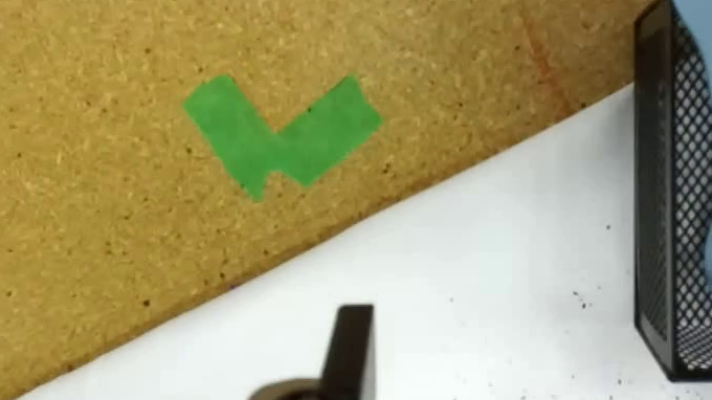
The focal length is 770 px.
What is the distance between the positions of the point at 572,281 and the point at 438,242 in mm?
50

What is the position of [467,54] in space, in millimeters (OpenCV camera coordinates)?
(40, -51, 272)

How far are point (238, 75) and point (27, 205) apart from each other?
9.7 cm

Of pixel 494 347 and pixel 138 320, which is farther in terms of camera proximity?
pixel 138 320

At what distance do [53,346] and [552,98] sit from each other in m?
0.214

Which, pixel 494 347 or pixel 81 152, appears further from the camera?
pixel 81 152

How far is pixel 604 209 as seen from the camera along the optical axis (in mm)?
265

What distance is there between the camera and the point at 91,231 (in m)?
0.307

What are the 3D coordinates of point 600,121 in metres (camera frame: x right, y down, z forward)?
(0.086, -0.027, 0.263)

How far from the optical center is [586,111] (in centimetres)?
26.4

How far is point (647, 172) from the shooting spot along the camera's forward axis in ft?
0.791

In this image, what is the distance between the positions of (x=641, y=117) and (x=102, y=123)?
0.642 ft

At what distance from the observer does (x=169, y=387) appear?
0.303 meters

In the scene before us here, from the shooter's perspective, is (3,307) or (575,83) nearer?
(575,83)

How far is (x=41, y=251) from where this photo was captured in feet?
1.022

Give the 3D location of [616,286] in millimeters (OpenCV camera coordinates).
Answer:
(93, 31, 266)

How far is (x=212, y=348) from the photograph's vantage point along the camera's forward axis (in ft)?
0.978

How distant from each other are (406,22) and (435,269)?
0.292ft

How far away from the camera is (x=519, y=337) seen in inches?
10.81

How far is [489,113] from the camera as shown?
0.273 m

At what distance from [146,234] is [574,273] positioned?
0.161 metres
